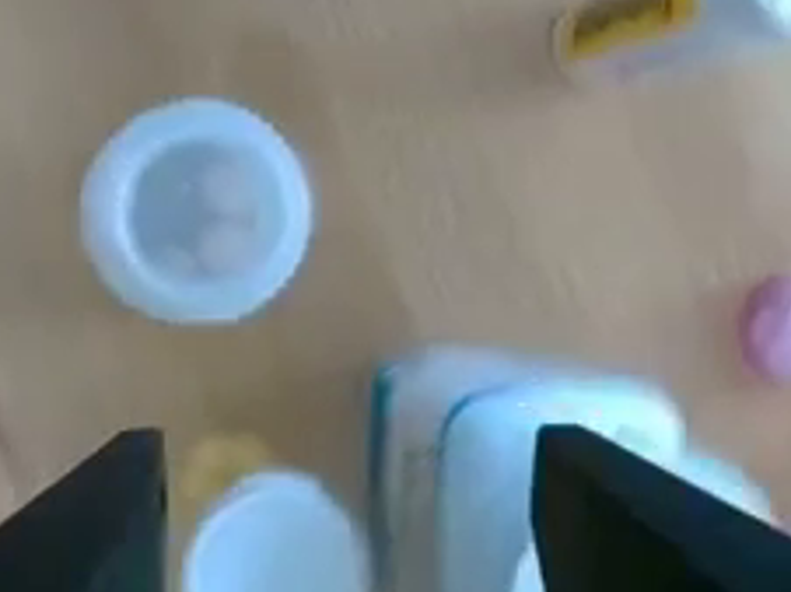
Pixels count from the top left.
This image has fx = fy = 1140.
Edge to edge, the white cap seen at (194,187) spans 0.03 m.
